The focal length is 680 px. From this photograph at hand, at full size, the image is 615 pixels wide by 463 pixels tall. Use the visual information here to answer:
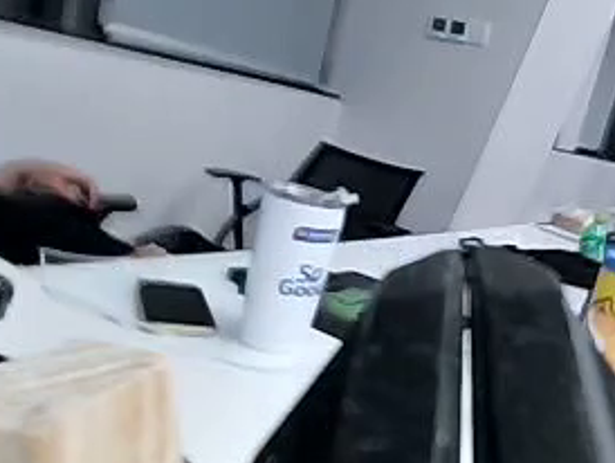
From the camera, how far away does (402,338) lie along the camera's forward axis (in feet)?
0.24

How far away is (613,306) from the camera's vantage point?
542mm

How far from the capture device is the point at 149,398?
119 mm

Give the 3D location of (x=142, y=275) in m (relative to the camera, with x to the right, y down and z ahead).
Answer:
(-0.195, 0.054, 0.885)

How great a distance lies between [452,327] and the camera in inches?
2.94

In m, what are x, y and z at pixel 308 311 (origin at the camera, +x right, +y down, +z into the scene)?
(0.002, 0.084, 0.731)

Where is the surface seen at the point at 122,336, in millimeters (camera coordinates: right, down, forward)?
(-171, 100, 692)

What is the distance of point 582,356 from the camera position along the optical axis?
0.07 meters

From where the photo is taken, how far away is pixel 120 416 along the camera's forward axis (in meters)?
0.11

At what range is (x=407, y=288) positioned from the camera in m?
0.08

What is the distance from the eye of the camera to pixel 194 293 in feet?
2.75

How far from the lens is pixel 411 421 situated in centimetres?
6.2
